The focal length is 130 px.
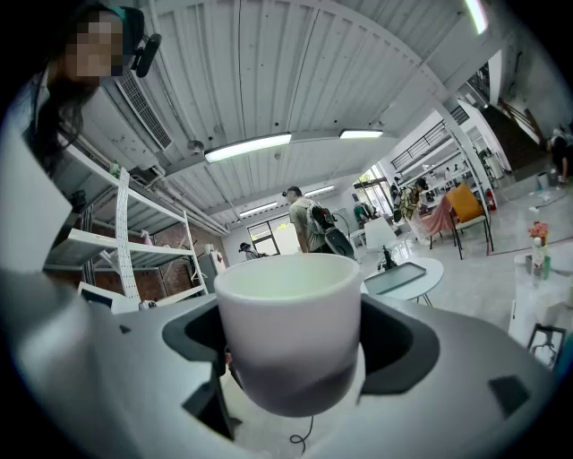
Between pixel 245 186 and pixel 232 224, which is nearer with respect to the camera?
pixel 245 186

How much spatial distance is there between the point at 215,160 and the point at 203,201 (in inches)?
71.89

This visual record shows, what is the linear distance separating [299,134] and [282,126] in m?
0.347

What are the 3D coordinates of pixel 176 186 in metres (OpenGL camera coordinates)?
(-2.175, 0.785, -2.075)

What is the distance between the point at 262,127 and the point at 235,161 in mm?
826

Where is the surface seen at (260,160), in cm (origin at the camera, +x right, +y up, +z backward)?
(-61.1, 134.6, -251.4)

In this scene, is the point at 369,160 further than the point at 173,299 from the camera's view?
Yes

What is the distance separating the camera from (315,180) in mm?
4132

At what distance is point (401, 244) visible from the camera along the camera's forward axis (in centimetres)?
291.1

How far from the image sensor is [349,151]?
128.86 inches

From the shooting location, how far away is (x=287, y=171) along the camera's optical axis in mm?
3296

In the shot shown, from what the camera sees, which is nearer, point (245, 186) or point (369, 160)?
point (245, 186)

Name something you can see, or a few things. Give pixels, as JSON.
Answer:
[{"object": "white cup", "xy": [288, 333]}]

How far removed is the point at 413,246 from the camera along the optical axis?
2.426 meters

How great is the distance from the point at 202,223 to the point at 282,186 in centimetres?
246.8

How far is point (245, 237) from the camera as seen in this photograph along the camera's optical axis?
487.4 cm

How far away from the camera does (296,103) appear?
153.2 centimetres

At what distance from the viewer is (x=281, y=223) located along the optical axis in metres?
5.059
